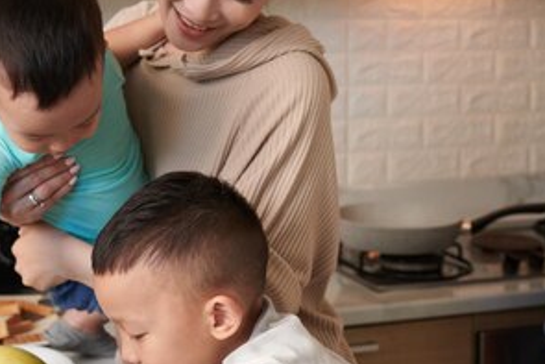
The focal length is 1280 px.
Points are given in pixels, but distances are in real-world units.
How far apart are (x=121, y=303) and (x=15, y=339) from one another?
0.93m

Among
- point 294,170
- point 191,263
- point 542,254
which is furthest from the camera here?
point 542,254

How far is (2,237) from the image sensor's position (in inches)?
94.1

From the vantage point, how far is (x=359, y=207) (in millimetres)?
3042

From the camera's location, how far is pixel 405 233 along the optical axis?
108 inches

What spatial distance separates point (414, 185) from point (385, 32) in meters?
0.40

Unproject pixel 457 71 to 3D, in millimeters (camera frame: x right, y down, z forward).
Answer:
(482, -289, 3327)

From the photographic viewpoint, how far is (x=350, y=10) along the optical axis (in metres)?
3.20

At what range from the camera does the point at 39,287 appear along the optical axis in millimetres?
1659

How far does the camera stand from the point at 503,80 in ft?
11.1

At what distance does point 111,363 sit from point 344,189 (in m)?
1.34

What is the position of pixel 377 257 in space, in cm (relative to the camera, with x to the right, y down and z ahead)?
(23, 17, 284)

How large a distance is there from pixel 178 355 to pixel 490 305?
4.95ft

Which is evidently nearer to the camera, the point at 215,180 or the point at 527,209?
the point at 215,180

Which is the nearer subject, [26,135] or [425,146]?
[26,135]

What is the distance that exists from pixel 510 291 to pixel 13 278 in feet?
3.36

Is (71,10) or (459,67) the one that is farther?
(459,67)

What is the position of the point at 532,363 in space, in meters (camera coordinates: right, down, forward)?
(0.56, 0.39, 2.71)

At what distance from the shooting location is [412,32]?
3270mm

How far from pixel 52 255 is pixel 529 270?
4.82ft

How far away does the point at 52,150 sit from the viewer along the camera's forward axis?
4.79 feet

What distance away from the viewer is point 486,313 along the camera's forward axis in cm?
267

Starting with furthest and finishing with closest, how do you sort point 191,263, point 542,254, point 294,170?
point 542,254, point 294,170, point 191,263
